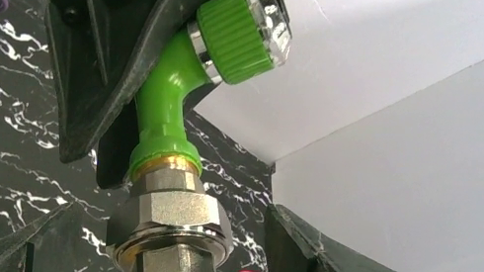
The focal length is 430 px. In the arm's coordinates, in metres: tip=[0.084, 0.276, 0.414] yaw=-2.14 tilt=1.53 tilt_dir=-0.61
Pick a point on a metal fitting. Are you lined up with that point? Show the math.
Metal fitting: at (169, 231)
Spot straight below the gripper: (169, 212)
Error right in the image ≈ -0.011 m
Error up in the image ≈ -0.016 m
Image right, in the arm's axes = (cos(yaw), sin(yaw)) = (cos(-2.14), sin(-2.14)) = (-0.539, -0.842)
Image up, in the arm's axes = (-sin(yaw), cos(yaw)) = (0.842, -0.539)
Move = error right × image right + error up × image up = -0.011 × (-0.539, -0.842) + (-0.016) × (0.842, -0.539) = (-0.008, 0.018) m
New position = tip + move = (0.084, 0.276) + (-0.008, 0.018) = (0.076, 0.294) m
Distance to move = √((-0.008)² + 0.018²) = 0.01970 m
Lined up (within 0.02 m)? 0.01970 < 0.02, so yes
